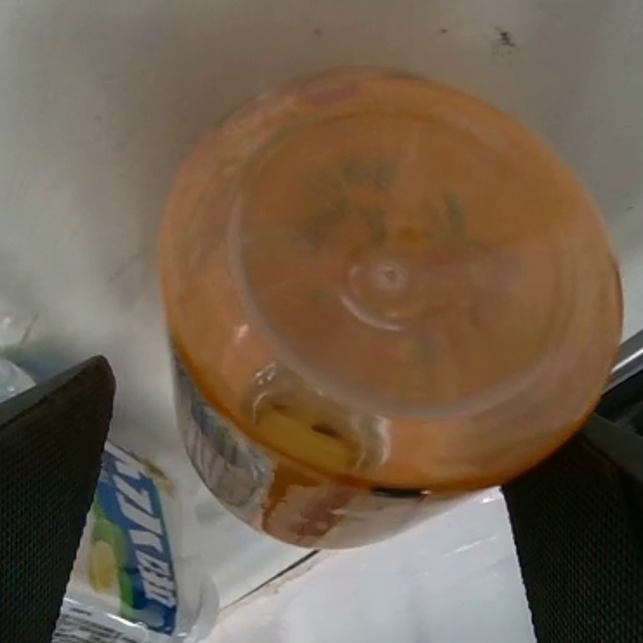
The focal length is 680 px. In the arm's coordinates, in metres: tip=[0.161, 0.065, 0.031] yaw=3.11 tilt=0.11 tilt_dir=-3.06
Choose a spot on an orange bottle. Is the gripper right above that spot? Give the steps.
Orange bottle: pixel (391, 301)
Spot straight below the gripper: (293, 293)
Gap right in the image ≈ 0.010 m
Gap up in the image ≈ 0.060 m
Image right, in the arm's axes = (cos(yaw), sin(yaw)) = (cos(3.11), sin(3.11)) = (-1.000, 0.032)
Image up, in the arm's axes = (-sin(yaw), cos(yaw)) = (-0.032, -1.000)
Move = gap right × image right + gap up × image up = 0.010 × (-1.000, 0.032) + 0.060 × (-0.032, -1.000) = (-0.012, -0.060) m
New position = tip + move = (0.161, 0.065) + (-0.012, -0.060) = (0.149, 0.005) m
Distance to move = √((-0.012)² + (-0.060)²) = 0.061 m
Lined up (within 0.02 m)? 0.061 ≥ 0.02, so no
